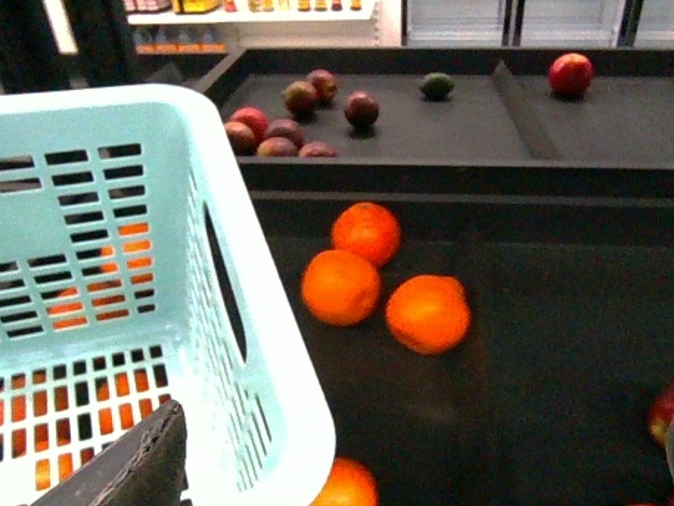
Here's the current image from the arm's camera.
> I need the distance between the fingertips and the basket @ (93, 279). Answer in mm.
roughly 376 millimeters
